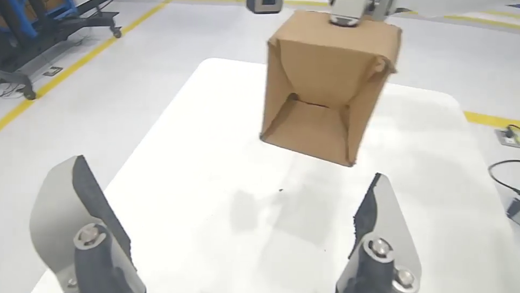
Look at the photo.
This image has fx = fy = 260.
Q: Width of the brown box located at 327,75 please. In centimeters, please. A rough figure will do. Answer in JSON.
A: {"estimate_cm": 7}
